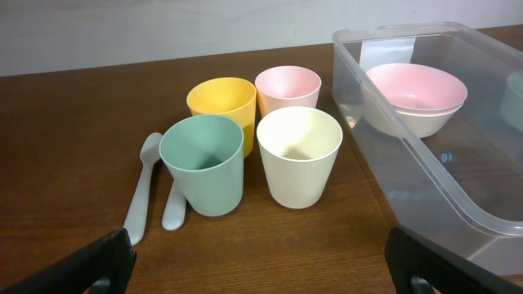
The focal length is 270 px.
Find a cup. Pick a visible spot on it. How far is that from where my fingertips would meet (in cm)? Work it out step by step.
Where the fingertips would meet: pixel (259, 241), depth ≈ 9.5 cm
Cup: pixel (300, 134), depth ≈ 27.8 cm
Forward = object depth − fingertip depth = 27.8 − 9.5 = 18.3 cm
Right of the fingertips ≈ 4.0 cm
Down from the fingertips ≈ -4.8 cm
Straight-line distance = √(forward² + right² + down²) = √(18.3² + 4.0² + (-4.8)²) = 19.3 cm
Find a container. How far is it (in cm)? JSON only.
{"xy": [460, 203], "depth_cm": 16.4}
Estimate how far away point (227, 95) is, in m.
0.327
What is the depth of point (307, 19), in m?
0.563
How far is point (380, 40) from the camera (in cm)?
37.7
